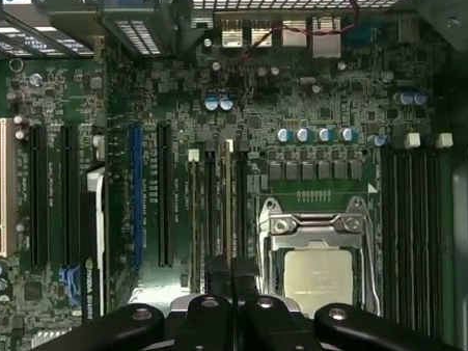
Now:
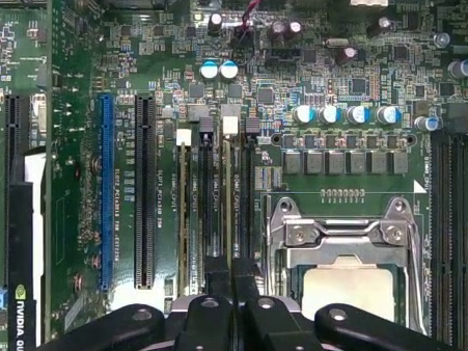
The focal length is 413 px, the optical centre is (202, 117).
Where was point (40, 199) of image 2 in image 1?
[101, 203]
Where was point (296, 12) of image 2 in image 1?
[275, 58]
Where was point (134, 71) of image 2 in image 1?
[155, 104]
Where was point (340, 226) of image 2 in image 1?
[312, 219]
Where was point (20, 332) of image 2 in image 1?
[89, 290]
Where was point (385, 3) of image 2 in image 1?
[338, 56]
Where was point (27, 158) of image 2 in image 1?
[88, 174]
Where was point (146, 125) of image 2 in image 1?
[166, 145]
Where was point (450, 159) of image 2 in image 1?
[395, 166]
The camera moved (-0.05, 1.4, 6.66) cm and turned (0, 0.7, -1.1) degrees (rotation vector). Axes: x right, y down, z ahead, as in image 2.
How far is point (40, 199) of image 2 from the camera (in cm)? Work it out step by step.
Match in image 1: (101, 203)
Lens distortion: small
Without the rotation = (101, 203) rotated by (0, -0.7, 1.1) degrees = (94, 201)
Disparity in x = 94 - 40 = 54 px
Pixels from centre = 94 - 202 = -108 px
Depth = (focal length * move right - pixels from centre * move ahead) / disparity = (413 * (-0.05) - (-108) * 6.66) / 54 = (-20.65 - (-719.28)) / 54 = 698.63 / 54 = 12.9 cm
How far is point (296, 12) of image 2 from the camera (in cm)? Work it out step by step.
Match in image 1: (275, 58)
Lens distortion: small
Without the rotation = (275, 58) rotated by (0, -0.7, 1.1) degrees = (271, 59)
Disparity in y = 59 - 12 = 47 px
Pixels from centre = 59 - 117 = -58 px
Depth = (focal length * move down - pixels from centre * move ahead) / disparity = (413 * 1.4 - (-58) * 6.66) / 47 = (578.2 - (-386.28)) / 47 = 964.48 / 47 = 20.5 cm
